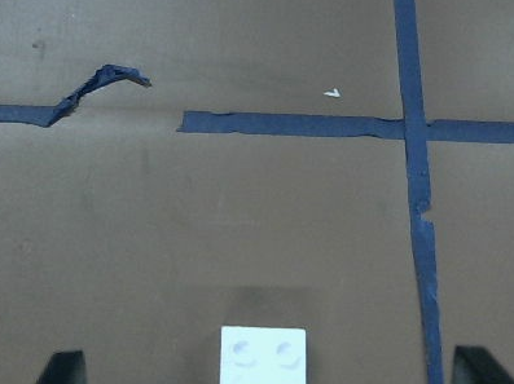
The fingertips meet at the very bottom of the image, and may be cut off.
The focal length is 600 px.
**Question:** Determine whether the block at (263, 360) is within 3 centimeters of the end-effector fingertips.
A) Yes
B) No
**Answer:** B

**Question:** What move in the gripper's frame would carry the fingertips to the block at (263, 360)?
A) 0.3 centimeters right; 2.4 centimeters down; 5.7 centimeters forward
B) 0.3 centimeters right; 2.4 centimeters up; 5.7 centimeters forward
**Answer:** A

